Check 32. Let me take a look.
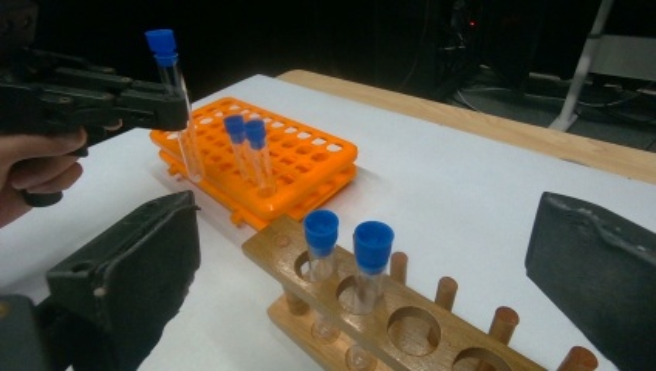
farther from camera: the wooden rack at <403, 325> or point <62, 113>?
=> Point <62, 113>.
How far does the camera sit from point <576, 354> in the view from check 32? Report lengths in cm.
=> Approx. 14.4cm.
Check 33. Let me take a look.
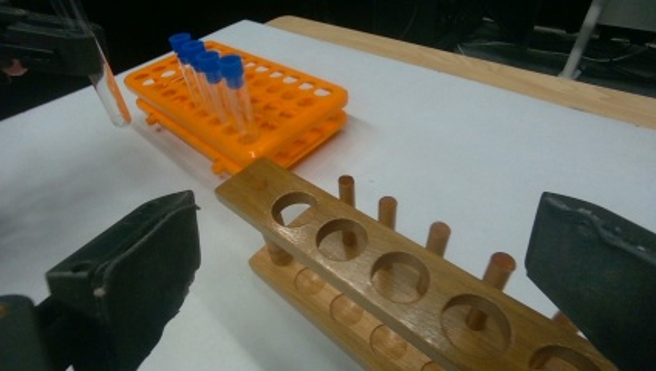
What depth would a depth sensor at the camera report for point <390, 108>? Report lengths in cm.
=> Approx. 36.8cm.
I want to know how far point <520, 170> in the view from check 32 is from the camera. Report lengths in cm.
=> Approx. 35.7cm.
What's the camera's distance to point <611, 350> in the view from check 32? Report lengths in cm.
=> Approx. 6.5cm.
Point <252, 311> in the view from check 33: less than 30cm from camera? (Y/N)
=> Y.
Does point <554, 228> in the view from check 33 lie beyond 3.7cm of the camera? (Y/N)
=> Y.
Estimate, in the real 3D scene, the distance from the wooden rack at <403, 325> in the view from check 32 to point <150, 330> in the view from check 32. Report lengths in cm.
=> Approx. 13.2cm.
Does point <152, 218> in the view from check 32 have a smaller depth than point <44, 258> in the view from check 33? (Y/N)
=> Y.
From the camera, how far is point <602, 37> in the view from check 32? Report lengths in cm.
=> Approx. 130.7cm.
